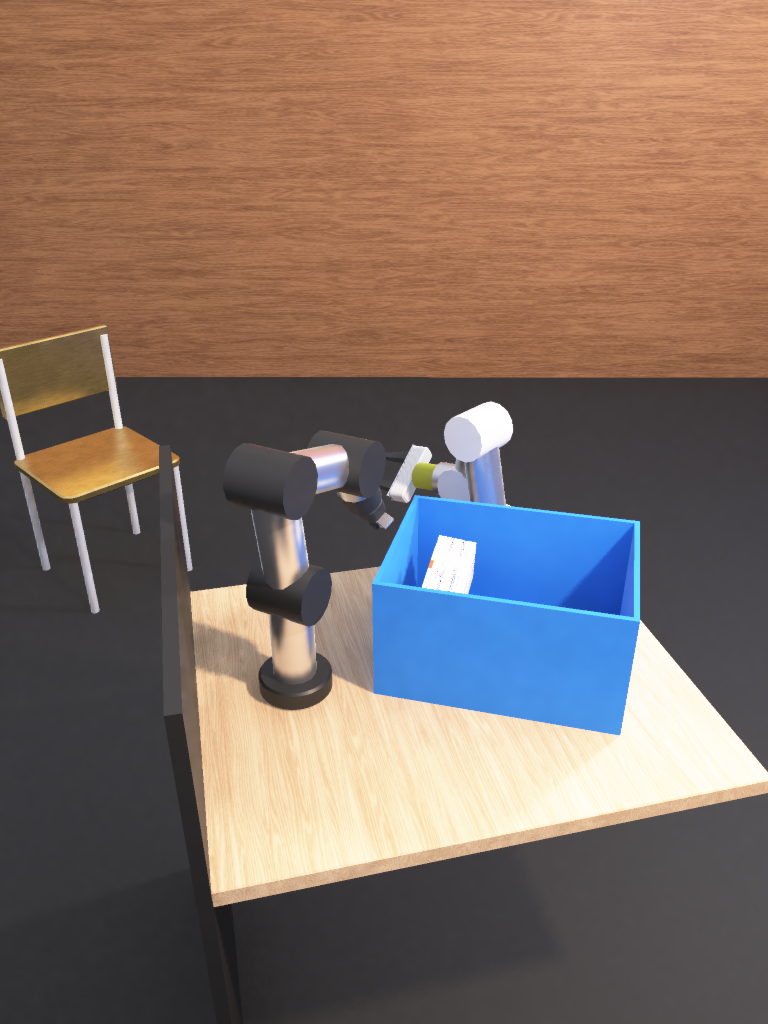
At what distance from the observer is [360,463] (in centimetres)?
133.0

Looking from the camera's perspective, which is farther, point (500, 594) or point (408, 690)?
point (500, 594)

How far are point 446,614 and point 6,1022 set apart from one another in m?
1.307

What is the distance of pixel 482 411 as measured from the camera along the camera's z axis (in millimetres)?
1596

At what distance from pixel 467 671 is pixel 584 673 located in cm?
18.1

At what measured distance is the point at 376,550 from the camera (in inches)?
130.96

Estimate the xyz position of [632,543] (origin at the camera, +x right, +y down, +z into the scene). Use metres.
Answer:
(0.427, 0.054, 1.470)

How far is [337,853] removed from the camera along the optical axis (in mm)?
1151

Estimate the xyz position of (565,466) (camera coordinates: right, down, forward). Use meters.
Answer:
(0.839, -0.210, 3.962)

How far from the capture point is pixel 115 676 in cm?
268.1

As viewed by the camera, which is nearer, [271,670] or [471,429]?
[271,670]

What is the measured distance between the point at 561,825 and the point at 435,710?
0.918 ft

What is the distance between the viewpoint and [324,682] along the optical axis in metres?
1.404

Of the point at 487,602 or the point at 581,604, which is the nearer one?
the point at 487,602

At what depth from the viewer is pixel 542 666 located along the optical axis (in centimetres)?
131.5

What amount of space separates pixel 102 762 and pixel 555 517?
5.034ft

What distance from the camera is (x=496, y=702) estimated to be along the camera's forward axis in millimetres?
1372

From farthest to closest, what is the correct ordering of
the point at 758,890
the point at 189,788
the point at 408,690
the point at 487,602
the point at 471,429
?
the point at 758,890 → the point at 471,429 → the point at 408,690 → the point at 487,602 → the point at 189,788

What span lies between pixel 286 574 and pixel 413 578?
15.13 inches

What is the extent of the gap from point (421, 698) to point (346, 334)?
3.726 metres

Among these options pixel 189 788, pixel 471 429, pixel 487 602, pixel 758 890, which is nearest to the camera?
pixel 189 788

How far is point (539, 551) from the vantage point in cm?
155.5

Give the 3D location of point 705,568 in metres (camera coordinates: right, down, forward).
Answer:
(1.202, 0.211, 3.203)
